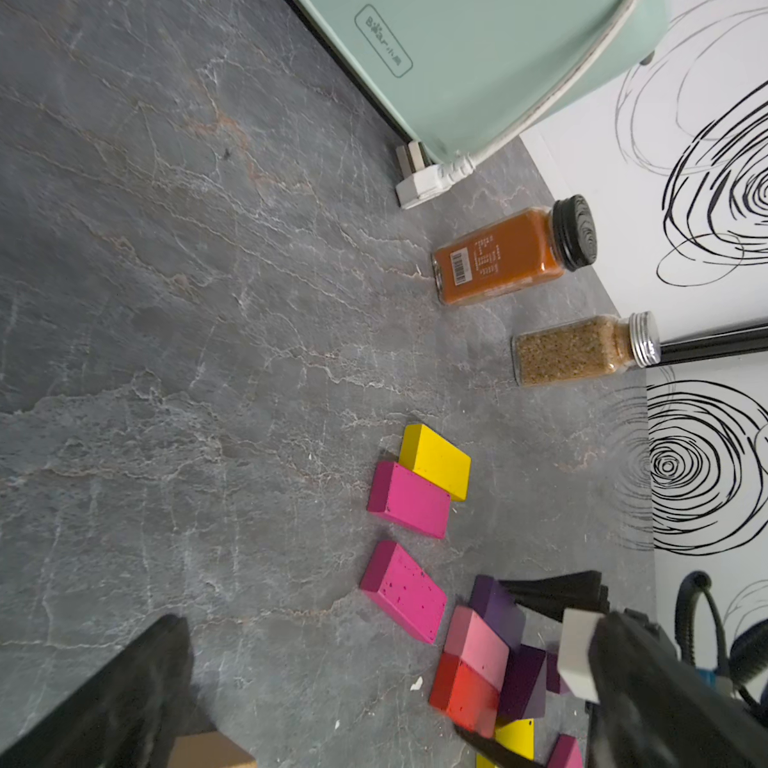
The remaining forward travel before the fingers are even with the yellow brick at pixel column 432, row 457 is 17 cm.
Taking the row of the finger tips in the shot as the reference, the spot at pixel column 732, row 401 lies above it.
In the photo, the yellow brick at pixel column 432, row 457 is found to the right of the gripper.
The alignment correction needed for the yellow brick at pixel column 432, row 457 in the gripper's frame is 3 cm right and 7 cm down.
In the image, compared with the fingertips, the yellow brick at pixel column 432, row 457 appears higher.
